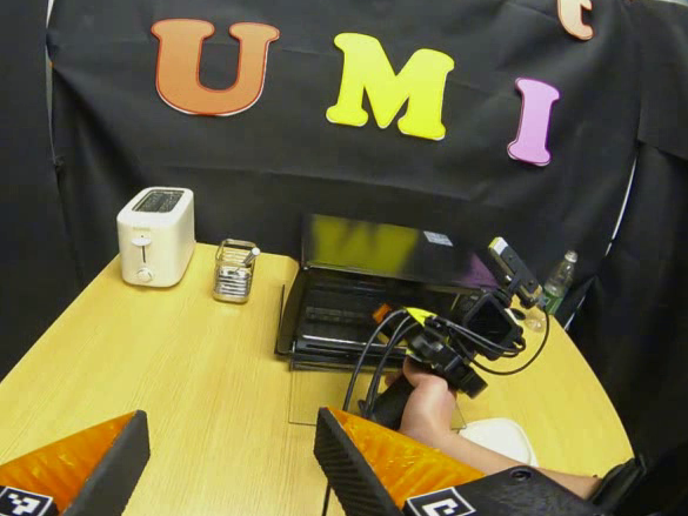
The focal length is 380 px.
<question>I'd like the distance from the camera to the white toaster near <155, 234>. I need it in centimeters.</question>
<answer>~56.4 centimeters.</answer>
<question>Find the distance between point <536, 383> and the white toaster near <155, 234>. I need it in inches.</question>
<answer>~29.1 inches.</answer>
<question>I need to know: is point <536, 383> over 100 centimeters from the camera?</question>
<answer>No.</answer>
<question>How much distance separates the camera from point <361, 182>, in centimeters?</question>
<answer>~91.5 centimeters.</answer>
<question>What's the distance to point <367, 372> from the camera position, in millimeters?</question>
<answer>~549 millimeters.</answer>
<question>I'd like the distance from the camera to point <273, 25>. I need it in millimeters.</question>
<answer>~724 millimeters.</answer>
